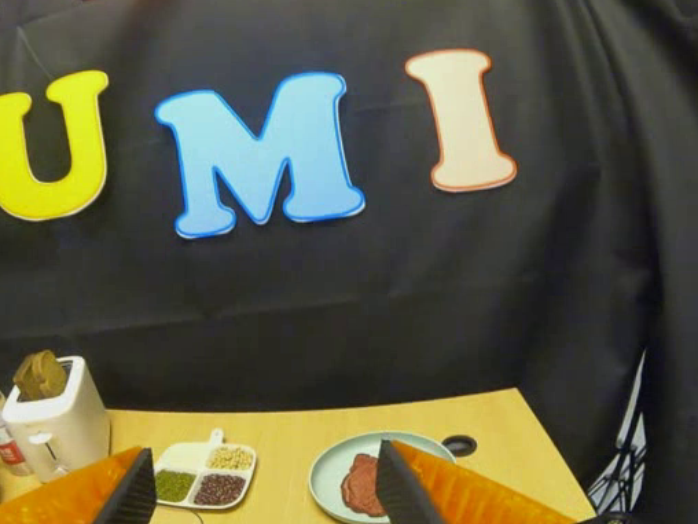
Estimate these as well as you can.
Pixel (x=407, y=88) is how far from the camera? [centimetres] Number only. -> 74.5
Pixel (x=338, y=61) is how far from the camera? [centimetres] Number only. -> 72.2
Pixel (x=355, y=449) is how far from the camera? [centimetres] Number only. -> 59.0
